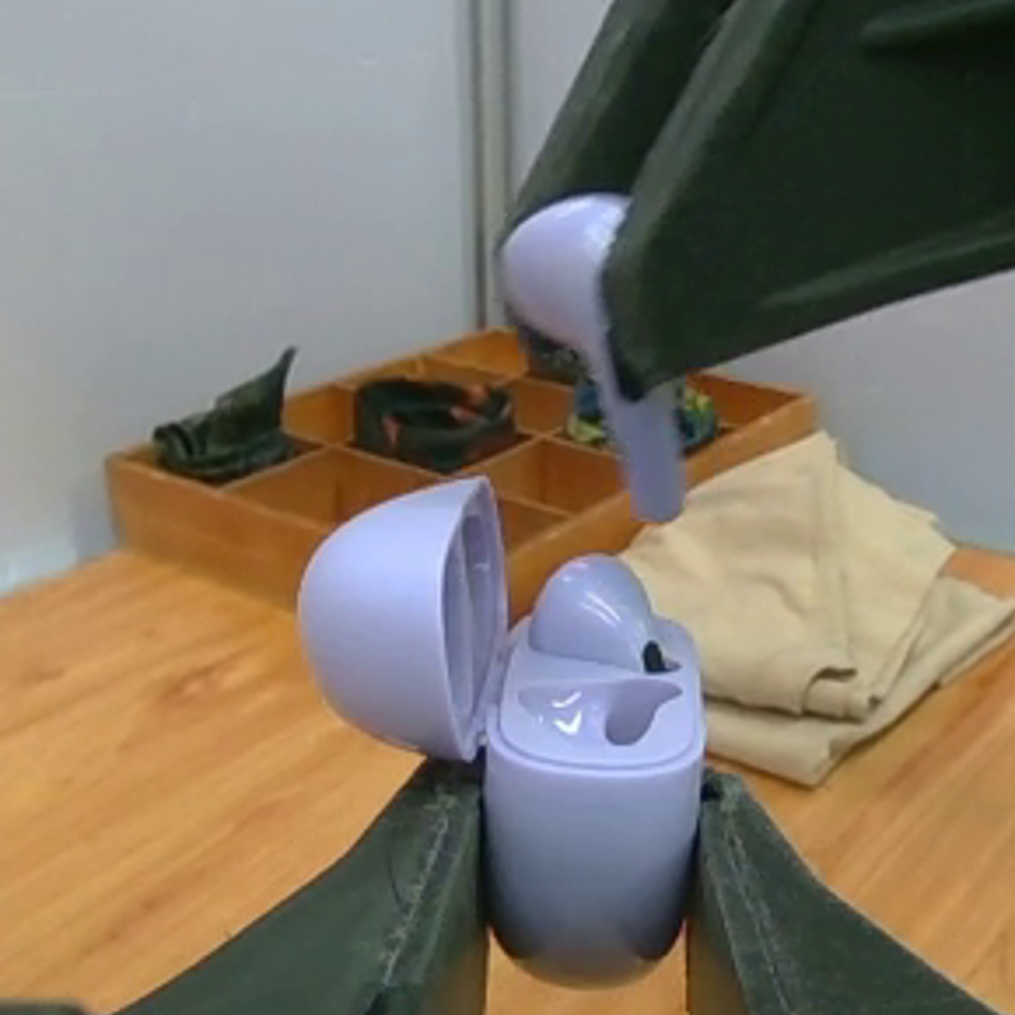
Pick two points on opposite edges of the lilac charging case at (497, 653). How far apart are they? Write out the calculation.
Actual size ≈ 4.7 cm
Edges: (389, 501), (683, 914)
Size in the image = √((683 - 389)² + (914 - 501)²) = 507 px
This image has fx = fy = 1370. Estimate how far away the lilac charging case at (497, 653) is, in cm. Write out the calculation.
Distance = focal length × actual size / size in the image = 1370 × 4.7 / 507 = 12.7 cm
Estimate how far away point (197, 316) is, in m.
0.80
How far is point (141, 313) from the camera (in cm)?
76.9
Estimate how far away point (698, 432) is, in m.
0.78
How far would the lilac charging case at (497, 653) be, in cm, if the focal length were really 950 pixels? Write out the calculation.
Distance = focal length × actual size / size in the image = 950 × 4.7 / 507 = 8.8 cm
